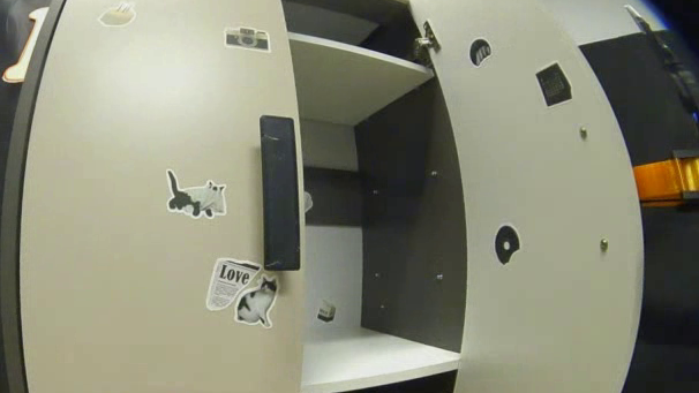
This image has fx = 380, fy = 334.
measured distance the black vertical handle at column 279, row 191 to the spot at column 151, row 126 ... 12.7 centimetres
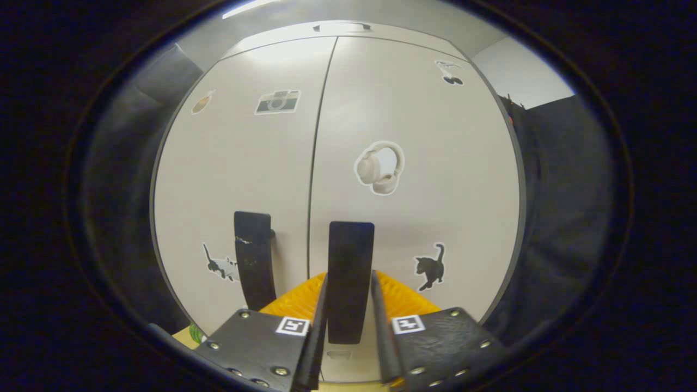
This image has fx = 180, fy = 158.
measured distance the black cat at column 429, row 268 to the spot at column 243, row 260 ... 16.6 centimetres
